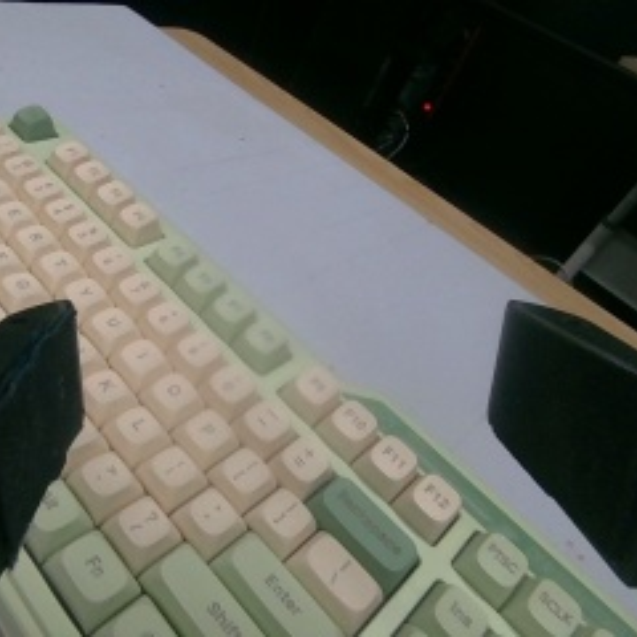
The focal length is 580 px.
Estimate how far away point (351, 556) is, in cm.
17.6
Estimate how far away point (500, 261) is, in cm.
46.0
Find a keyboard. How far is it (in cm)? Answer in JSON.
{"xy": [258, 510], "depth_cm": 18.1}
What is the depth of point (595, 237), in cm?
145.9
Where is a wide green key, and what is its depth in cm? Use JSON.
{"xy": [349, 513], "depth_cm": 18.5}
